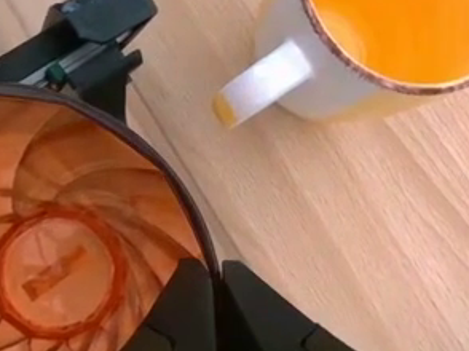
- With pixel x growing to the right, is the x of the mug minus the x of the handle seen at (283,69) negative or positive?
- Positive.
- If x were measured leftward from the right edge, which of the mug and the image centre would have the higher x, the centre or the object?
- The centre.
